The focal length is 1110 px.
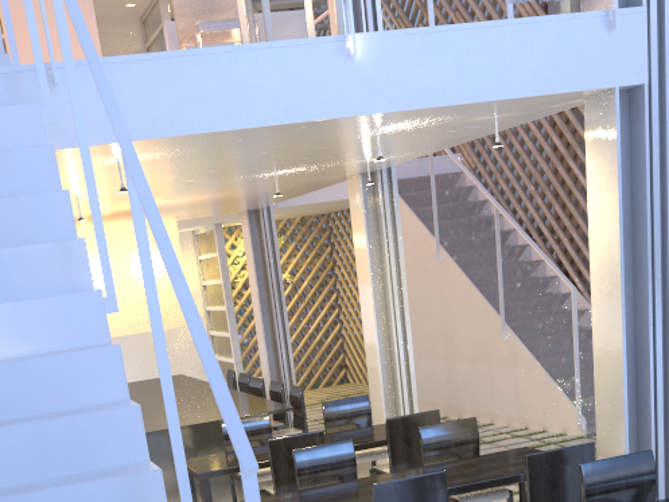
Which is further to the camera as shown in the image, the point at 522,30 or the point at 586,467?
the point at 522,30

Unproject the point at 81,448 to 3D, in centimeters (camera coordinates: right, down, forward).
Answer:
(-41, 30, 180)

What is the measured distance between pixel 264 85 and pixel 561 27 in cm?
73

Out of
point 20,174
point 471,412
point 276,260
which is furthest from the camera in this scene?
point 276,260

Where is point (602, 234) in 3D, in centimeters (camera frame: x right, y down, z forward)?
(69, -3, 309)

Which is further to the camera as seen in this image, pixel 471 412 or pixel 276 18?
pixel 471 412

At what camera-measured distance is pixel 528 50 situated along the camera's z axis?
2.94 meters

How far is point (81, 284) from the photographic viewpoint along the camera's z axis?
2.15 meters

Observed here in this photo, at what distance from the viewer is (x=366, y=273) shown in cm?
481

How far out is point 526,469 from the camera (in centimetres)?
280

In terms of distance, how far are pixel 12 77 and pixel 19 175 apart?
31cm

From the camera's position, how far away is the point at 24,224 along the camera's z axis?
7.33 ft

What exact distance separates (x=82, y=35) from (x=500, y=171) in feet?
17.1

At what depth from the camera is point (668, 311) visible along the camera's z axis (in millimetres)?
3059

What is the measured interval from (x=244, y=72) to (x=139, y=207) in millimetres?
1122

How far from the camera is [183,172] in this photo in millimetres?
3620

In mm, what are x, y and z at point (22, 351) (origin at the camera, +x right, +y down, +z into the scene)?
(-546, 167, 2000)

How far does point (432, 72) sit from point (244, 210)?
3734 mm

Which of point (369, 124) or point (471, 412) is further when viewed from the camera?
point (471, 412)

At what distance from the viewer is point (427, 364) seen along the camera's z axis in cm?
655

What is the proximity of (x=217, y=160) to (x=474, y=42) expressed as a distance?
84 cm

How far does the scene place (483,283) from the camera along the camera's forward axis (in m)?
6.21

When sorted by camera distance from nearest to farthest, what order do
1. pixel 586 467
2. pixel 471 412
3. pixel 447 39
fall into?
pixel 586 467, pixel 447 39, pixel 471 412
